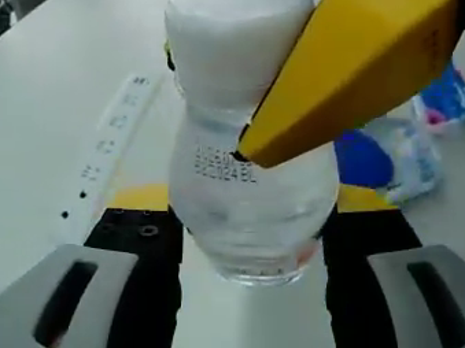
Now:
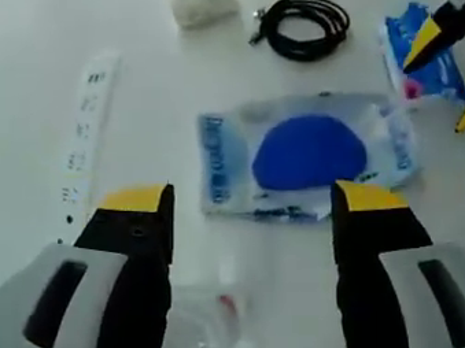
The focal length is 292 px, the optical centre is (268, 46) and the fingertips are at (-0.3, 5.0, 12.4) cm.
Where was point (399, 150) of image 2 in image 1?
[424, 161]
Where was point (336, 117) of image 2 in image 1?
[369, 135]
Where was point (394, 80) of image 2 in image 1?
[417, 109]
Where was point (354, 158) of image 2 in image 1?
[383, 165]
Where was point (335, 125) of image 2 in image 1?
[367, 142]
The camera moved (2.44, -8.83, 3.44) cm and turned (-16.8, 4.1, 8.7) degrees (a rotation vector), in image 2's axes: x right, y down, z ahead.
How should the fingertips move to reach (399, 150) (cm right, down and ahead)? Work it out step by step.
Same point in image 1: (424, 161)
Lens distortion: significant, but it mostly cancels in the depth
Without the rotation = (424, 161) rotated by (16.8, -4.1, -8.7) degrees = (398, 47)
Parallax in y = 47 - 150 = -103 px
Pixels from centre = 47 - 46 = 1 px
Depth = (focal length × move down - pixels from centre × move ahead) / parallax = (292 × (-8.83) - 1 × 3.44) / (-103) = (-2578.36 - 3.44) / (-103) = -2581.8 / (-103) = 25.1 cm
Right of the camera ≈ 12.9 cm
Down from the camera ≈ 10.0 cm
From the fingertips = (right, down, depth) - fingertips = (12.9, 10.0, 25.1) - (-0.3, 5.0, 12.4) = (13.2, 5.0, 12.7) cm
Between the fingers? no
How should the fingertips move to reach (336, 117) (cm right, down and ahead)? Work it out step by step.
Same point in image 1: (369, 135)
Lens distortion: significant, but it mostly cancels in the depth
Without the rotation = (369, 135) rotated by (16.8, -4.1, -8.7) degrees = (348, 32)
Parallax in y = 32 - 117 = -85 px
Pixels from centre = 32 - 46 = -14 px
Depth = (focal length × move down - pixels from centre × move ahead) / parallax = (292 × (-8.83) - (-14) × 3.44) / (-85) = (-2578.36 - (-48.16)) / (-85) = -2530.2 / (-85) = 29.8 cm
Right of the camera ≈ 7.3 cm
Down from the camera ≈ 7.5 cm
From the fingertips = (right, down, depth) - fingertips = (7.3, 7.5, 29.8) - (-0.3, 5.0, 12.4) = (7.6, 2.5, 17.4) cm
Between the fingers? no
